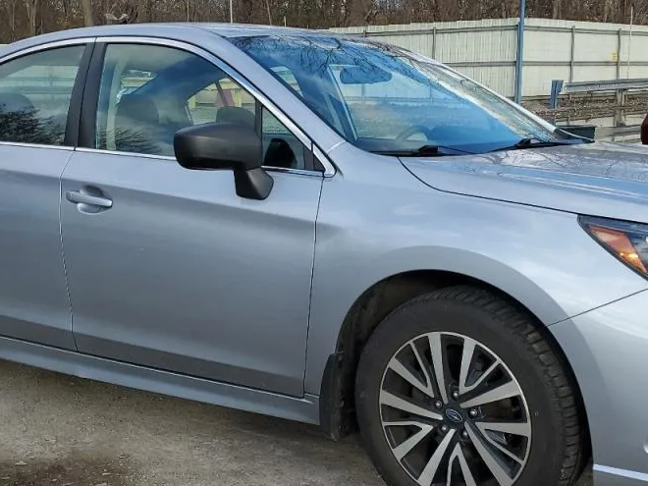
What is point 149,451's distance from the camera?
389 cm

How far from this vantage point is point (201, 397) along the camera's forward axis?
12.0 feet

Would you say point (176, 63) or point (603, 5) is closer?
point (176, 63)

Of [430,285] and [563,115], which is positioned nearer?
[430,285]

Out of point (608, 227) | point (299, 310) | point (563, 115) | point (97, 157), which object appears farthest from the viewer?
point (563, 115)

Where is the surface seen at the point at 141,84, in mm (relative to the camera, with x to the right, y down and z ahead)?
(-700, -608, 3940)

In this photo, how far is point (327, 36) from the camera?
4.28 meters

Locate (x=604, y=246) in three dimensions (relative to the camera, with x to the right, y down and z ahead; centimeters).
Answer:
(79, 1, 274)

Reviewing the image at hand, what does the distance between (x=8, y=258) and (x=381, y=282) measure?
1776 mm

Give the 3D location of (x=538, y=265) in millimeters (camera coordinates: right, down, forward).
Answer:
(612, 64, 2800)

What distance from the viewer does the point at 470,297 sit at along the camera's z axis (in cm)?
295

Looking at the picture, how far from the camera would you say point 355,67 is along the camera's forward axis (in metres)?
3.93

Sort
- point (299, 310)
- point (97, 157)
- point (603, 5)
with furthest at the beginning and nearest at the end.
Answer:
point (603, 5) → point (97, 157) → point (299, 310)

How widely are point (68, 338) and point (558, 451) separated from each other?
2.09 meters

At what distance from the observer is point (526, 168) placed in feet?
10.5

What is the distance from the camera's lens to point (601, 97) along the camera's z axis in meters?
22.3

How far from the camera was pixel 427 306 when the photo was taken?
9.89 feet

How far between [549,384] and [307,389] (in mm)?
904

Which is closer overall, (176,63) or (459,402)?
(459,402)

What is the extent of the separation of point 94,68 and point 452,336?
1.96 meters

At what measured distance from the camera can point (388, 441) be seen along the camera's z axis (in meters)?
3.16

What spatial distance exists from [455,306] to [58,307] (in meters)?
1.79

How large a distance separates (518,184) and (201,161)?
3.36 ft
